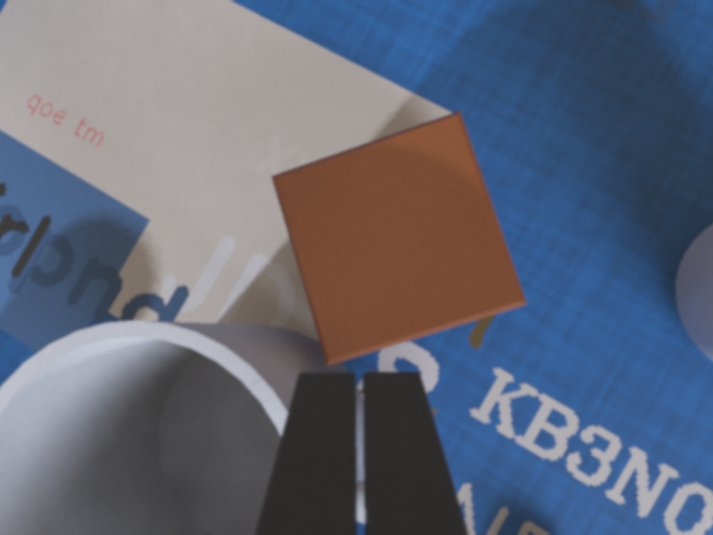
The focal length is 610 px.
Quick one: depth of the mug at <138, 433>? 175 millimeters
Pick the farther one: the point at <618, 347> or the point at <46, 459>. the point at <618, 347>
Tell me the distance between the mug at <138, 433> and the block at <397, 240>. 96 millimeters
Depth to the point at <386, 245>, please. 141 millimeters
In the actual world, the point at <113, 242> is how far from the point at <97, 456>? 74 millimeters
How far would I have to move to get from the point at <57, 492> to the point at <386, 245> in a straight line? 93 millimeters
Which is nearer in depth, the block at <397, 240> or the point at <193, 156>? the block at <397, 240>
